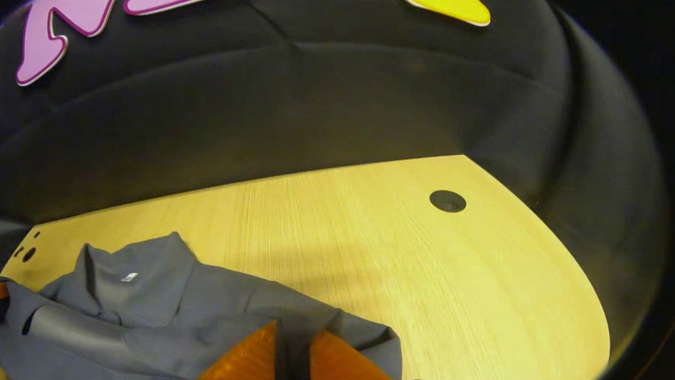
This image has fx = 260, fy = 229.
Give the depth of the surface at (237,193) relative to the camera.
35.6 cm.
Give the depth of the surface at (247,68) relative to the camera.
24.4 cm.
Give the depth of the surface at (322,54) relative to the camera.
25.6 cm.
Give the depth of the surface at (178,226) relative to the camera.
29.3 cm.
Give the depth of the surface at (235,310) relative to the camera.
18.3 cm.
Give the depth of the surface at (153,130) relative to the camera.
26.0 cm.
